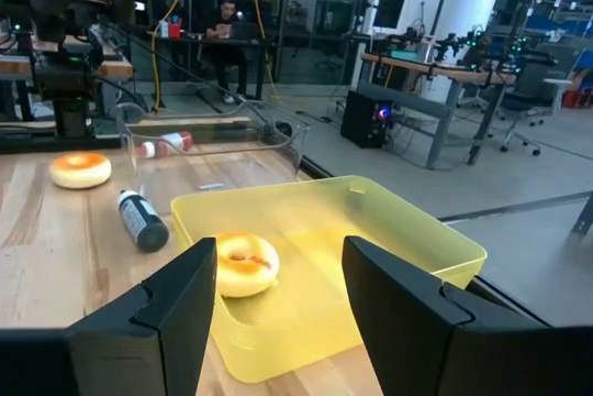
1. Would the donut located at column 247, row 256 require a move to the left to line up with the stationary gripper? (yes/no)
no
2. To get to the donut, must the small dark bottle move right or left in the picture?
right
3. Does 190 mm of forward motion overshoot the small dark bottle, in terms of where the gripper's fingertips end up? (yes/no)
no
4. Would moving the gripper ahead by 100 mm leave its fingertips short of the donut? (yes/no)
yes
